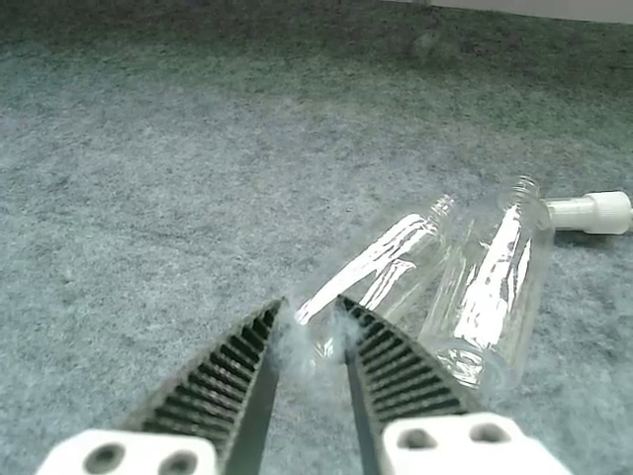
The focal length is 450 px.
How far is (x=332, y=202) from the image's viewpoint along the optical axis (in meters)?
0.261

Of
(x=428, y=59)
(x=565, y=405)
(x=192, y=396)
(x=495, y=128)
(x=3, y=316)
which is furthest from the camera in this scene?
(x=428, y=59)

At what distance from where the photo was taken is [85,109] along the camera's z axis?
318 millimetres

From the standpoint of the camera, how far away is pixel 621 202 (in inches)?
9.09

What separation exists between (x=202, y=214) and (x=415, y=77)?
191 millimetres

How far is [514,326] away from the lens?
0.693 ft

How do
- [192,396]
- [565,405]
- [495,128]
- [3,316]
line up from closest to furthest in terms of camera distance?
[192,396] < [565,405] < [3,316] < [495,128]

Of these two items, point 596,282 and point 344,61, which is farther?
point 344,61

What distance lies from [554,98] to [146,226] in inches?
11.27

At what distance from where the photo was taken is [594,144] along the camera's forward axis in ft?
0.942

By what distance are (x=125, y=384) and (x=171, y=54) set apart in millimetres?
266

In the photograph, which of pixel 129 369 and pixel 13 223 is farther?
pixel 13 223

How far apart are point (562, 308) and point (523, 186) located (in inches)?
2.80

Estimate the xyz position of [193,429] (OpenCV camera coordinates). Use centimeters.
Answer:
(-2.3, 3.5, 8.2)

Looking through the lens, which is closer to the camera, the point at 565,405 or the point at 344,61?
the point at 565,405

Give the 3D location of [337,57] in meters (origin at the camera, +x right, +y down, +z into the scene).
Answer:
(0.017, -0.141, 0.351)

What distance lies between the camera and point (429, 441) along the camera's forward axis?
78 millimetres

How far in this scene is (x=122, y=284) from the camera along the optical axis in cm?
23.1

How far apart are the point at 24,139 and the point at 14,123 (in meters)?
0.022

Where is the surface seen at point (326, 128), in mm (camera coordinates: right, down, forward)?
(7, -74, 301)

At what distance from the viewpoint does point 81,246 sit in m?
0.246

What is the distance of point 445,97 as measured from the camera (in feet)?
1.046

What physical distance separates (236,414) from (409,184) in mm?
206
